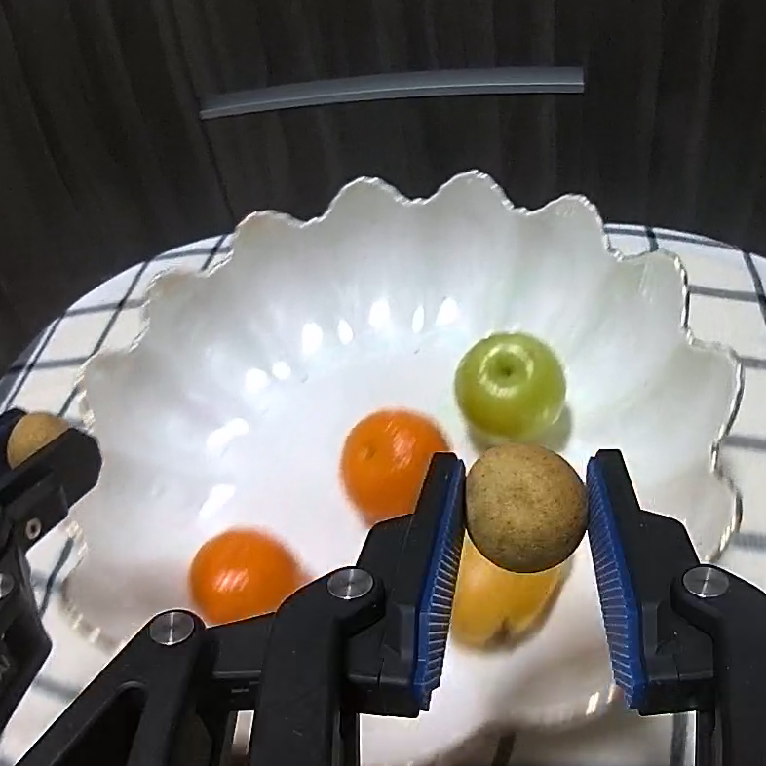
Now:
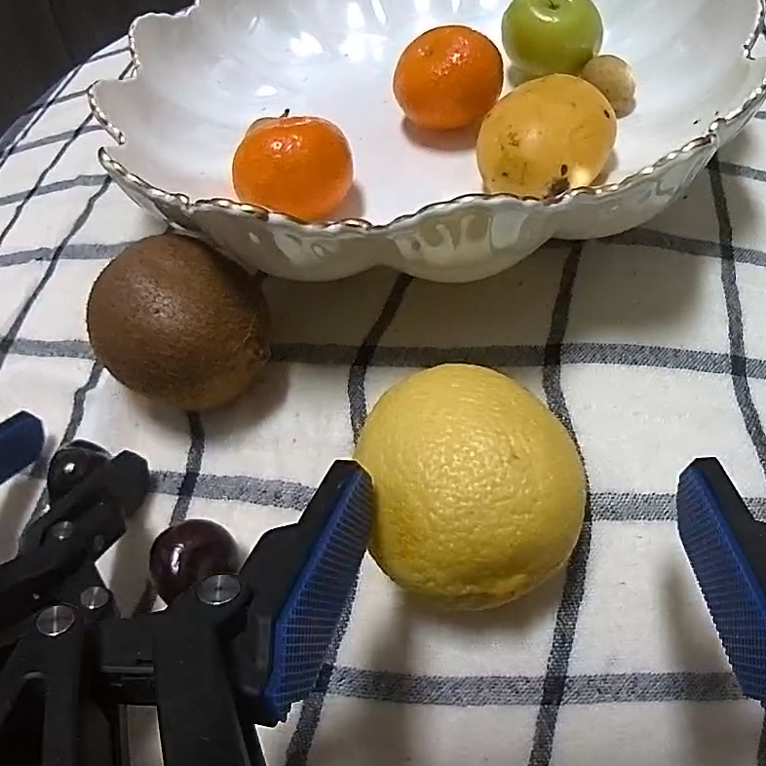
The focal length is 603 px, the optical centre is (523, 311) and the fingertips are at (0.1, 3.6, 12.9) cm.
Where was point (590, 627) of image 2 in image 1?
out of view
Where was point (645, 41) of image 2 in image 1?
[612, 385]
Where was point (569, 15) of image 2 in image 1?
[524, 382]
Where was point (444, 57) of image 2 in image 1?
[386, 460]
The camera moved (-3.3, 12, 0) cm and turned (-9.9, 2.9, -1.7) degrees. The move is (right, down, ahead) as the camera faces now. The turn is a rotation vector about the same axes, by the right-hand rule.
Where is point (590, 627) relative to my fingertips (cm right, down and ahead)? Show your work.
In image 1: out of view, so can't triangulate
Depth: about 14.3 cm
Right of the camera: about 1.8 cm
Down from the camera: about 8.3 cm
From the fingertips = (right, down, depth) - fingertips = (1.8, 8.3, 14.3) - (0.1, 3.6, 12.9) = (1.7, 4.7, 1.4) cm
Would closing now pinch that exact spot? no
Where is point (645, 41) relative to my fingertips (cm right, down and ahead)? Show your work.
In image 1: (612, 385)
Lens distortion: too large to triangulate
Depth: about 27.3 cm
Right of the camera: about 6.0 cm
Down from the camera: about -13.4 cm
From the fingertips = (right, down, depth) - fingertips = (6.0, -13.4, 27.3) - (0.1, 3.6, 12.9) = (5.9, -17.0, 14.4) cm
Would closing now pinch that exact spot? no
